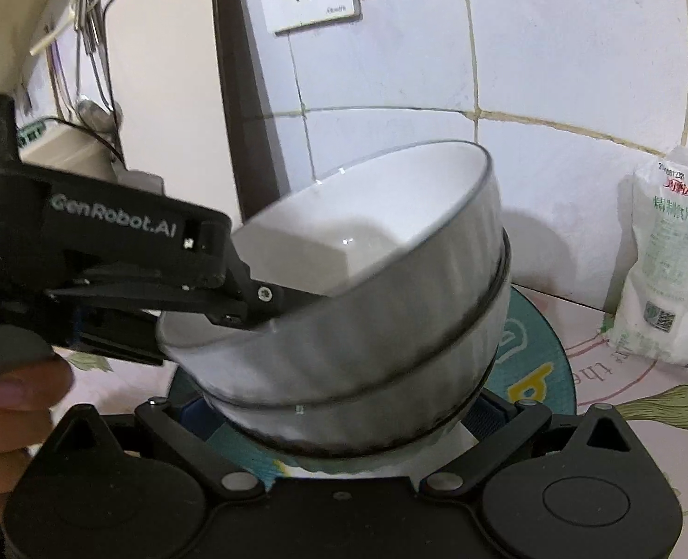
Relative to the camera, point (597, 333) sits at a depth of 20 cm.
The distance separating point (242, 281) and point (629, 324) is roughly 23 cm.
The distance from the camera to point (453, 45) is 18 cm.
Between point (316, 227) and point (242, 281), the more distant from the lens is point (316, 227).
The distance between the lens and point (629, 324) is 17 cm.
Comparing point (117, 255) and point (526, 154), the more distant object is point (526, 154).
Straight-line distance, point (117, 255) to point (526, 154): 24 cm.
